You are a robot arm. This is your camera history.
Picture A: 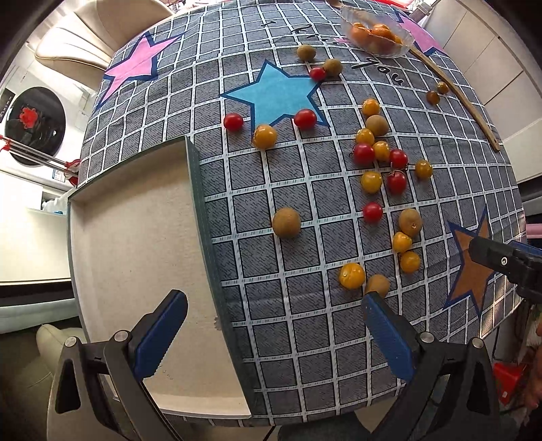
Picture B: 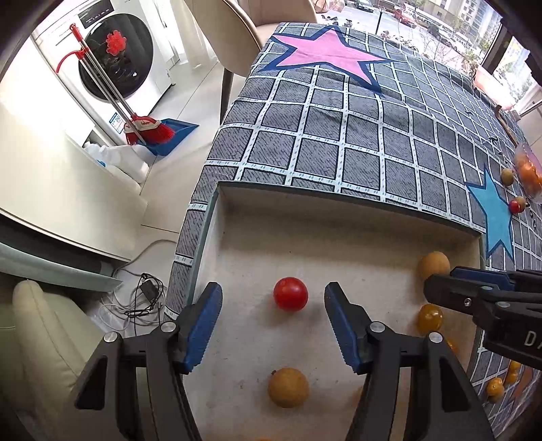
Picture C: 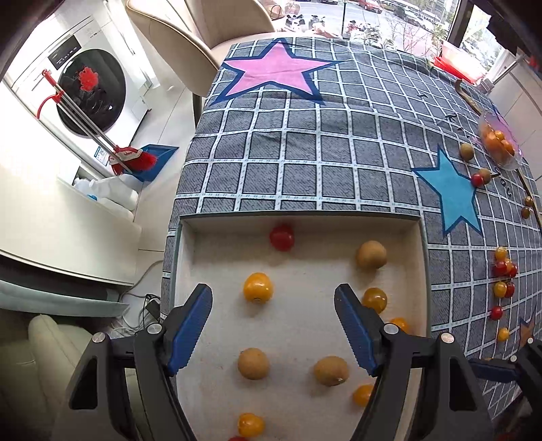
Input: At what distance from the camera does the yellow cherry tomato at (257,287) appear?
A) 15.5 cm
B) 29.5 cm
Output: A) 15.5 cm
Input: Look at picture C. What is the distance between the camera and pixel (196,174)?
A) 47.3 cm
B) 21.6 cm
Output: B) 21.6 cm
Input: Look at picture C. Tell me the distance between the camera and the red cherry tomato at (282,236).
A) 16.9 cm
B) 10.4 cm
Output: A) 16.9 cm
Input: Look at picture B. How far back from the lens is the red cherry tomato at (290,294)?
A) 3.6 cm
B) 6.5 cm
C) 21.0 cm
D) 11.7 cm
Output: D) 11.7 cm
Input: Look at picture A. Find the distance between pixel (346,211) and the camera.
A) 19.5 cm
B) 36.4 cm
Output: A) 19.5 cm
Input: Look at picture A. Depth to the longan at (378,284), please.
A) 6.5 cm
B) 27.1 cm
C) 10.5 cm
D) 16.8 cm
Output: D) 16.8 cm
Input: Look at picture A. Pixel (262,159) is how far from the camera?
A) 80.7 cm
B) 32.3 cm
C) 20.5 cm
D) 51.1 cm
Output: C) 20.5 cm
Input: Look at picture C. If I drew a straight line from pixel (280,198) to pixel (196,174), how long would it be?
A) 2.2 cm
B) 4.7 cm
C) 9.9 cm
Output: C) 9.9 cm
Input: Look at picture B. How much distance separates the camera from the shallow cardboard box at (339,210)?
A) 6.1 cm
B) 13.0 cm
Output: B) 13.0 cm
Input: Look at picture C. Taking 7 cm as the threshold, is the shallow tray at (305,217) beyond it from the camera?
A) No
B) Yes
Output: B) Yes
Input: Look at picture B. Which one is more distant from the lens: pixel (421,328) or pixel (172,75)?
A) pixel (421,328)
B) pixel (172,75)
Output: B) pixel (172,75)
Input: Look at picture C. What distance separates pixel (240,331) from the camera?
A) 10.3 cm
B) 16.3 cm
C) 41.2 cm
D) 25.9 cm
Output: B) 16.3 cm
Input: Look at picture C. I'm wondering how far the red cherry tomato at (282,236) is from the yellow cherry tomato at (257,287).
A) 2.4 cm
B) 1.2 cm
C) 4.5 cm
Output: C) 4.5 cm
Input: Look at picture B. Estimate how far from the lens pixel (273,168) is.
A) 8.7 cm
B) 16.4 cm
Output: B) 16.4 cm
